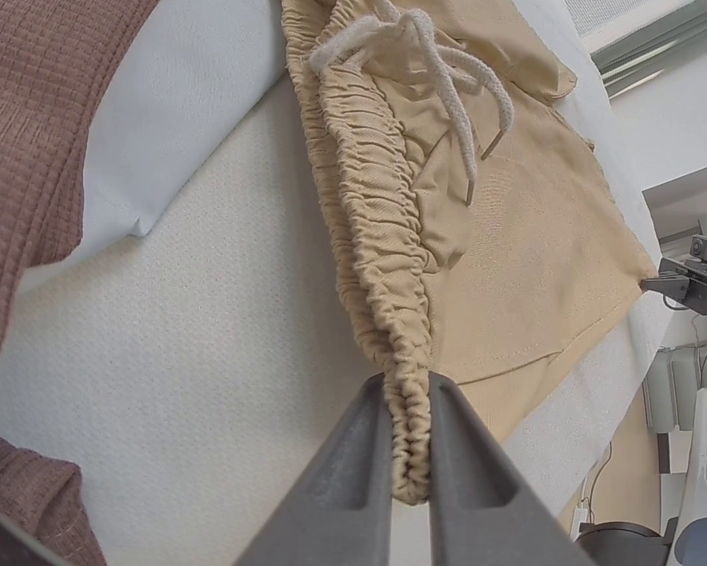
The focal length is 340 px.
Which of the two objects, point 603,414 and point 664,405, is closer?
point 603,414

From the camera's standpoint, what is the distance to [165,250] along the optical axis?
9.8 cm

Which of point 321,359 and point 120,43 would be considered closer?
point 120,43

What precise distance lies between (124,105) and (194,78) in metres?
0.027

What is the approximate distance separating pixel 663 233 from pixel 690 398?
1197 mm

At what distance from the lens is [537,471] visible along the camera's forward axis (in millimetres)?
198

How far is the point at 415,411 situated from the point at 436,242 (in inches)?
2.05

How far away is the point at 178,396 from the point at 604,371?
0.373 metres

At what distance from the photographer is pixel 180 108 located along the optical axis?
0.313 ft

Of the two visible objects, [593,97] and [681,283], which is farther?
[593,97]

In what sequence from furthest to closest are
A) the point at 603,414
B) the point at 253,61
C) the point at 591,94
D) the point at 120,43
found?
the point at 591,94
the point at 603,414
the point at 253,61
the point at 120,43

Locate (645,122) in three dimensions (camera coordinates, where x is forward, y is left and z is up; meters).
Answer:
(1.385, -1.696, 0.853)

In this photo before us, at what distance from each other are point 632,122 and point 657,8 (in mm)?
703

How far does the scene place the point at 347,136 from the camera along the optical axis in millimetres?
96

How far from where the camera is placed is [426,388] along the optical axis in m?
0.083

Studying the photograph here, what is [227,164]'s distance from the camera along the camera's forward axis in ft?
0.370

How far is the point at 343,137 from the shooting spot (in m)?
0.096

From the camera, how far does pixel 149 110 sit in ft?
0.286

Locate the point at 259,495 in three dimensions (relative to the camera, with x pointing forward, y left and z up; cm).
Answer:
(10.4, 3.1, -6.9)

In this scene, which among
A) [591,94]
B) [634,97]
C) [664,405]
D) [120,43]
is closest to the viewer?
[120,43]

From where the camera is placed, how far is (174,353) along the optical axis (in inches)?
3.78

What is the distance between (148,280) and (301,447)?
71 millimetres

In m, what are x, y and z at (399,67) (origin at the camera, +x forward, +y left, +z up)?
(0.108, -0.015, 0.078)
